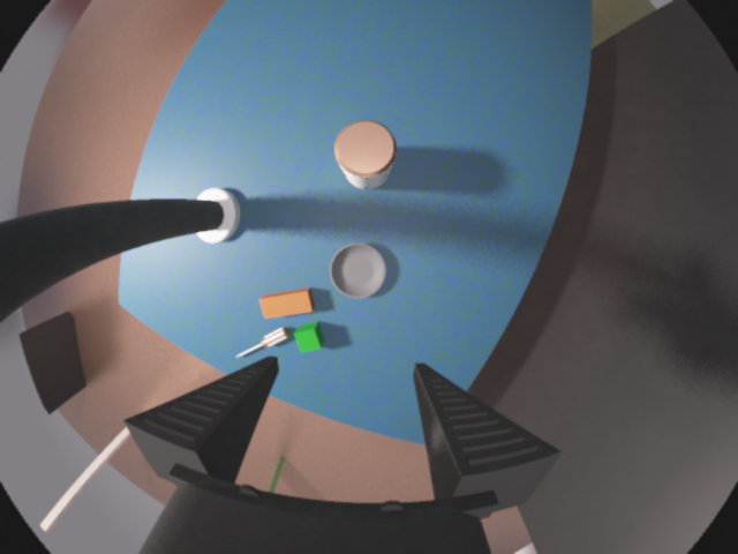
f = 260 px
Prompt: Is the spot at (384, 191) on the gripper's right or left side?
Response: right

Prompt: how far left or right do the fingers have to go to be in line with the can at (366, 152)
Roughly is fine.
Response: 9 mm right

Prompt: How far are the fingers' ends from the block at (309, 336)? Roughly is fine.
Response: 282 mm

Prompt: You're trying to reach the screwdriver at (271, 339). Move left or right?
Response: left

Prompt: how far ahead along the gripper direction is the can at (366, 152)
Roughly is fine.
Response: 163 mm

Prompt: from the fingertips, is the bowl at (358, 270) under 400 mm away
Reply YES or NO.
Response: YES

Prompt: Where's the spot at (310, 110) relative to you, gripper frame, all three ways? Roughly is fine.
Response: 80 mm left, 249 mm up, 286 mm forward

